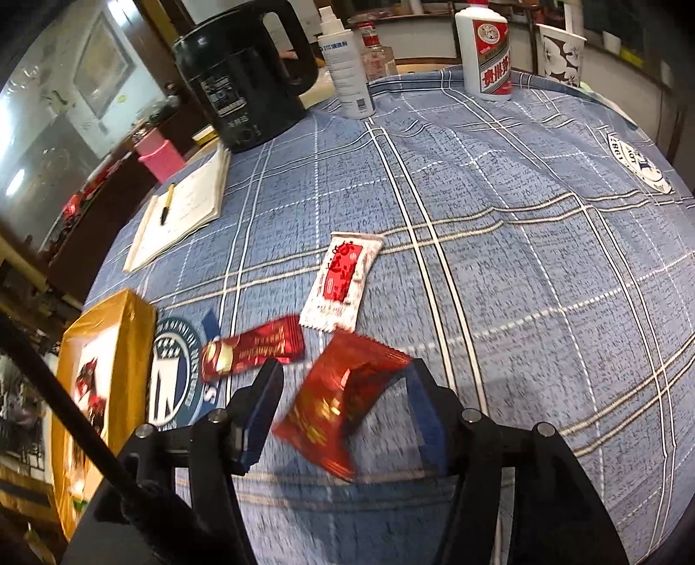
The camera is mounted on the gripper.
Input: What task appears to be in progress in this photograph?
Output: Picking up small wrapped items
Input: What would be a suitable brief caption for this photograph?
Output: Gripper over wrapped packets on a blue tablecloth
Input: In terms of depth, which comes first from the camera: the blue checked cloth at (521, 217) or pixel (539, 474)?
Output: It's pixel (539, 474).
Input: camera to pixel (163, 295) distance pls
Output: It's roughly 23.3 cm from the lens.
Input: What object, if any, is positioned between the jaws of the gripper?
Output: A shiny red packet
